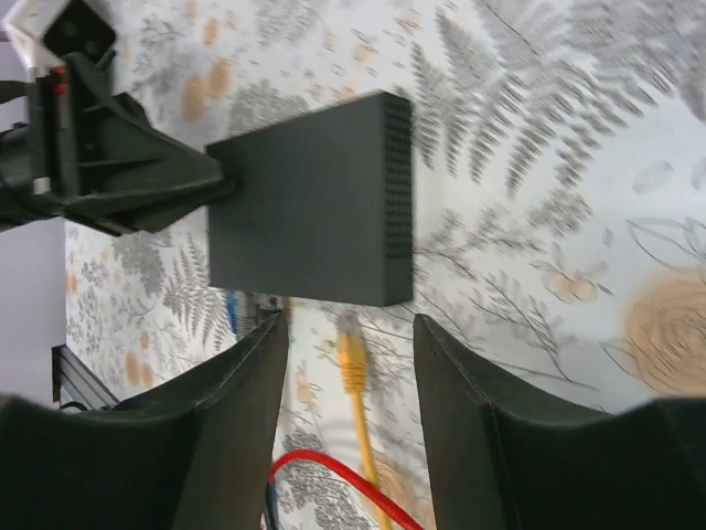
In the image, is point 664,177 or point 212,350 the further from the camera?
point 212,350

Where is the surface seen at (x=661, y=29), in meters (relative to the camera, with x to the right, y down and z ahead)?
(0.104, -0.081, 0.144)

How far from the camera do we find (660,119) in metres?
0.146

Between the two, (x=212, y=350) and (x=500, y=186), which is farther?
(x=212, y=350)

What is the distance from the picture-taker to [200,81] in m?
0.346

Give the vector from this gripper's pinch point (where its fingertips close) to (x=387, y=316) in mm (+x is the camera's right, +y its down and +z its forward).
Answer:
(20, 6, 82)

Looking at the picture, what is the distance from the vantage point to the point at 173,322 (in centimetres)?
40.4

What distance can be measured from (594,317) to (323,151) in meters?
0.143

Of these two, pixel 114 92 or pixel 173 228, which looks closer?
pixel 173 228

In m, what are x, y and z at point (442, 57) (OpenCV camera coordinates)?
(0.041, -0.098, 0.200)

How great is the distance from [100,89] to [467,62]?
211mm

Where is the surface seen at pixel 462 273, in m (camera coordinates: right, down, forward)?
(0.050, 0.002, 0.200)

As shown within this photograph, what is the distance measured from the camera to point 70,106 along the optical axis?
248 mm

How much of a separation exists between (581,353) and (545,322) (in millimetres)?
18

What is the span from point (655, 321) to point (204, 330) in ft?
1.038

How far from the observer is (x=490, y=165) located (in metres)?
0.188

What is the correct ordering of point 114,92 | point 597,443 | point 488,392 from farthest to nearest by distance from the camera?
point 114,92 > point 488,392 > point 597,443

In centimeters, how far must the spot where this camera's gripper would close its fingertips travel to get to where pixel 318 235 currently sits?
8.4

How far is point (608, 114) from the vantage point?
15.6 centimetres

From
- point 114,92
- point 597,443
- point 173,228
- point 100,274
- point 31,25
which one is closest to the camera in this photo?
point 597,443

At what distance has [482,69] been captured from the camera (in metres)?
0.187

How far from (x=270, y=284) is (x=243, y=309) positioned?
5.0cm

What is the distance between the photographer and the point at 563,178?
168 millimetres

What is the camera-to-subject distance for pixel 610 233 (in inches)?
6.23

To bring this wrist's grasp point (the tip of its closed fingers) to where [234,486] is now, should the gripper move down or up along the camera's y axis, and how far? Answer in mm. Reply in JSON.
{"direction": "down", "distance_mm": 24}

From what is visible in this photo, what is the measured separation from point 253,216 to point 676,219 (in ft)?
0.675

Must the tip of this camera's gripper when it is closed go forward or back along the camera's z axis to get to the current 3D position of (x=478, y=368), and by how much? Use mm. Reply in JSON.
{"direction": "back", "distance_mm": 53}
